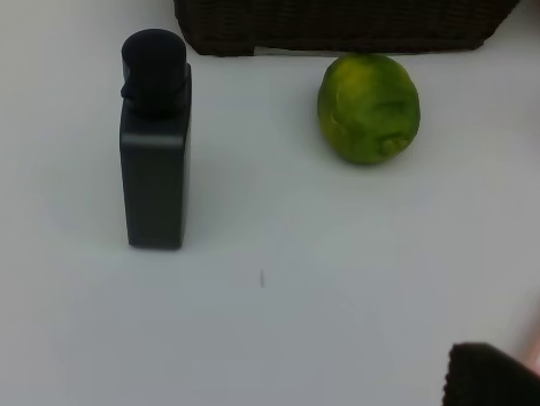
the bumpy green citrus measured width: 65 mm
